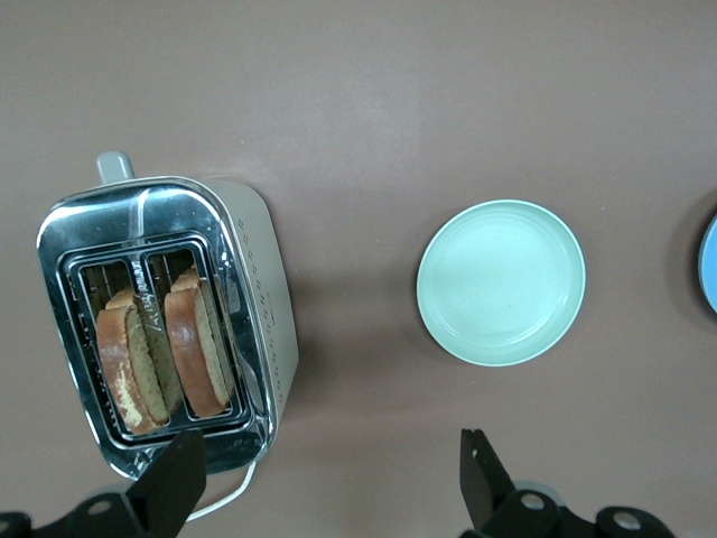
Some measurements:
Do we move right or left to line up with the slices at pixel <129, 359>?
left
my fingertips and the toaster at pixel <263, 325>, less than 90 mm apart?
no
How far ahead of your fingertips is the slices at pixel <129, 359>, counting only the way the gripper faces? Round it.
0.14 m
